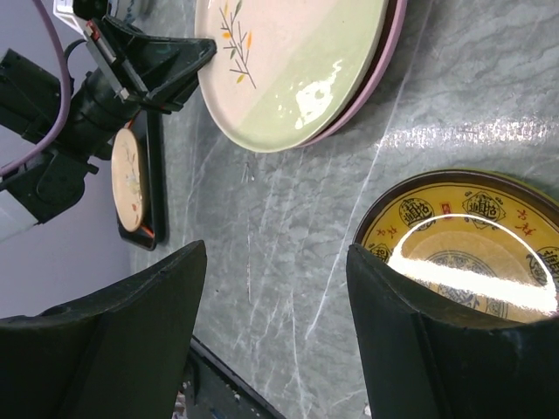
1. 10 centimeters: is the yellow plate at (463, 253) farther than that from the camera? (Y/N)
Y
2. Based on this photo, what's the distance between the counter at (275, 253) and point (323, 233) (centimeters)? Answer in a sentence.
In the real scene, the counter at (275, 253) and point (323, 233) are separated by 7.5 centimeters, point to point.
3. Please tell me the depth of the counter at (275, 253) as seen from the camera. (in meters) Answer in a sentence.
In camera coordinates, the counter at (275, 253) has a depth of 0.356 meters.
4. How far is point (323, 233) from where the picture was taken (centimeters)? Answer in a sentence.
The distance from the camera to point (323, 233) is 30.1 centimeters.
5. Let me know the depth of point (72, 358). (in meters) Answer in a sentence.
Point (72, 358) has a depth from the camera of 0.059 meters.
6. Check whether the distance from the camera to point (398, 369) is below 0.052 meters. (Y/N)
N
